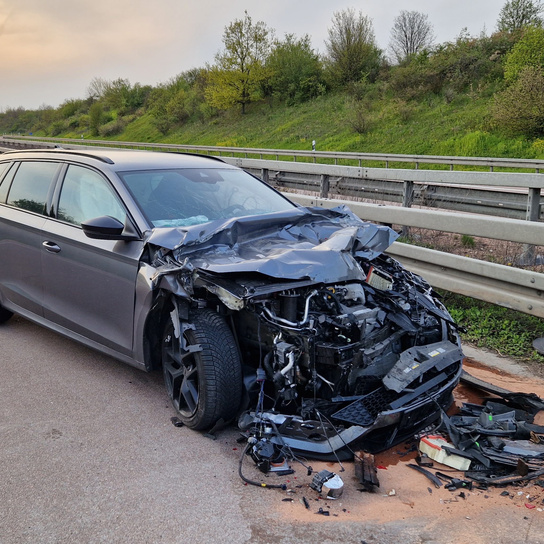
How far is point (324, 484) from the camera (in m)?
3.184
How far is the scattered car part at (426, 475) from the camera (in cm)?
332.2
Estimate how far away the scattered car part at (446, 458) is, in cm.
344.5
